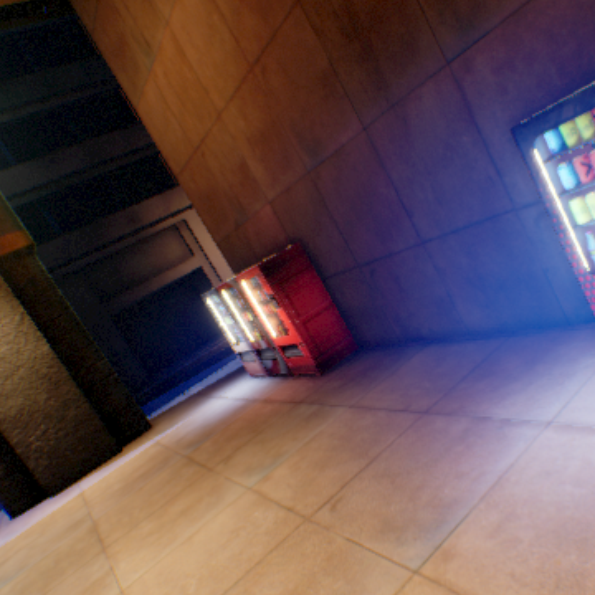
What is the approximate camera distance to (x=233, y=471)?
258 inches

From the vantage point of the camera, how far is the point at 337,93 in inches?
246

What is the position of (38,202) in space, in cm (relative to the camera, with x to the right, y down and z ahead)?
(-1002, -367, 2282)

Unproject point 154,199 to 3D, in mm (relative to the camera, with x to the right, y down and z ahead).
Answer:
(-5952, -4149, 24124)

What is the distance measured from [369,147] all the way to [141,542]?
520cm

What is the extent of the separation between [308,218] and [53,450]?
7131 mm

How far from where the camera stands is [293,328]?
8.52 m

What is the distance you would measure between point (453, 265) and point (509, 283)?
77 centimetres

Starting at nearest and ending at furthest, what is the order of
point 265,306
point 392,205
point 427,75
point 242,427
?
point 427,75 < point 392,205 < point 242,427 < point 265,306

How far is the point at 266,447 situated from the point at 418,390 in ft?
7.22

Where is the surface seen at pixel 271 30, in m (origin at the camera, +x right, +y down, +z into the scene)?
(-0.26, -3.21, 6.68)

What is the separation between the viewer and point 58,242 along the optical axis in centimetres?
2239

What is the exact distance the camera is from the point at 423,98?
207 inches

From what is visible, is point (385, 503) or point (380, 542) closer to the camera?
point (380, 542)

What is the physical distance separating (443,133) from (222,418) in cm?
631

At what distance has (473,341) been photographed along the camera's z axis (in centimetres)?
617

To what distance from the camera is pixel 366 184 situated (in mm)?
6643

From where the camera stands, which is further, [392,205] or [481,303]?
[392,205]

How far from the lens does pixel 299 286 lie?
863cm

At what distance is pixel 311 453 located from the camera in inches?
225

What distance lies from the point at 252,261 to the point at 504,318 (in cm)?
590

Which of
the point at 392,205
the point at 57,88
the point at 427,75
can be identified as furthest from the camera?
the point at 57,88

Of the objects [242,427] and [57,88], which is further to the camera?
[57,88]
